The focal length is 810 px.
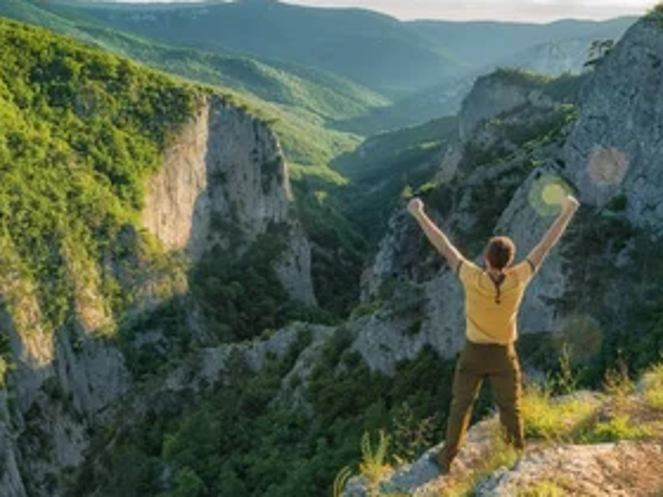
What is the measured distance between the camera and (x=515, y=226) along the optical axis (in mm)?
41427

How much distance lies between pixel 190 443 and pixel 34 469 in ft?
83.0

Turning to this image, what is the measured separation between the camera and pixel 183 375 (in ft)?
177

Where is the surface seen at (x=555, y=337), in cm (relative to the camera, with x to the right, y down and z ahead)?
(947, 381, 3442)

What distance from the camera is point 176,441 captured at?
152 feet

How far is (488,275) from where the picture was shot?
8.95m

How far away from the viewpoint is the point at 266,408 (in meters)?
45.7

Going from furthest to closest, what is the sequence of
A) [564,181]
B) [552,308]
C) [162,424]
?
[162,424], [564,181], [552,308]

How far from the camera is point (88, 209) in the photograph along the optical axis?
7977 cm

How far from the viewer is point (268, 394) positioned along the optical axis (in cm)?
4647

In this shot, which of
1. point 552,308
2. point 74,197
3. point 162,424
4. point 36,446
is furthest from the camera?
point 74,197

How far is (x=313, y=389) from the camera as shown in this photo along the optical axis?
138ft

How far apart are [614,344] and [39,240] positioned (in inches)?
2210

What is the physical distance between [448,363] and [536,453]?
26446 mm

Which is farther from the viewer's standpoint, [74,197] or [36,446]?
[74,197]

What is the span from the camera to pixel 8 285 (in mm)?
68595

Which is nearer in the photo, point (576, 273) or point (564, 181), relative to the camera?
point (576, 273)

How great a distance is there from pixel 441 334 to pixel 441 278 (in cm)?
298

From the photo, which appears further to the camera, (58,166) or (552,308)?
(58,166)

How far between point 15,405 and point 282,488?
126 ft

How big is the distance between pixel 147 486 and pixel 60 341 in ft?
96.5

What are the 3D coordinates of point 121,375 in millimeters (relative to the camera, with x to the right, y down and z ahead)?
(-19799, 12029, 75982)

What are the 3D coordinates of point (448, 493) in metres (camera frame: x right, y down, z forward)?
(1.33, 2.79, 9.08)
